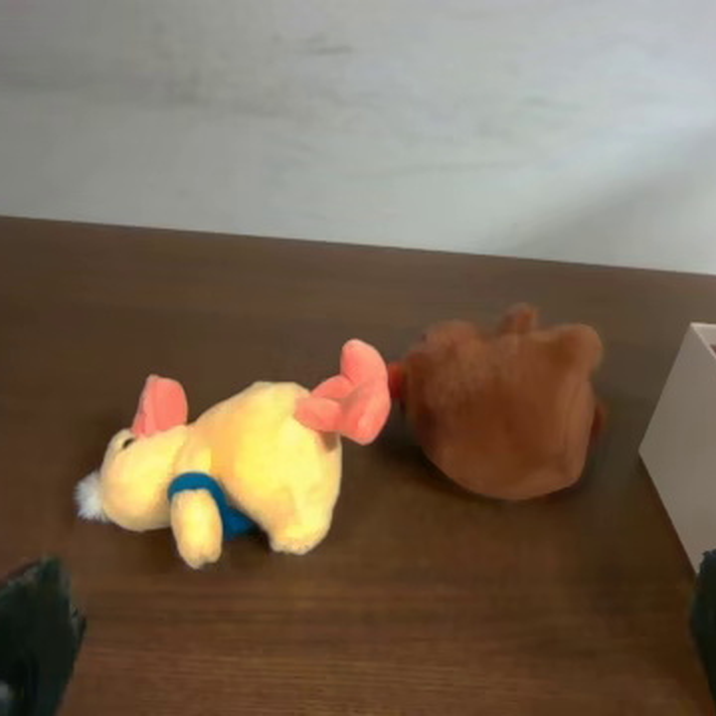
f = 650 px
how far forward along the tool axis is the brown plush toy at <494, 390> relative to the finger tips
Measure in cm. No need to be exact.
22 centimetres.
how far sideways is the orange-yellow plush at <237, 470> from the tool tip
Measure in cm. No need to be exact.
Left by 7 centimetres.
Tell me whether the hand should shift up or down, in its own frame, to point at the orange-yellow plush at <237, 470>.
Down.
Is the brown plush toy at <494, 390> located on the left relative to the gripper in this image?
No.
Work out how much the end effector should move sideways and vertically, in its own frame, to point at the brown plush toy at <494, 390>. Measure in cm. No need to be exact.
Right by 5 centimetres; down by 9 centimetres.
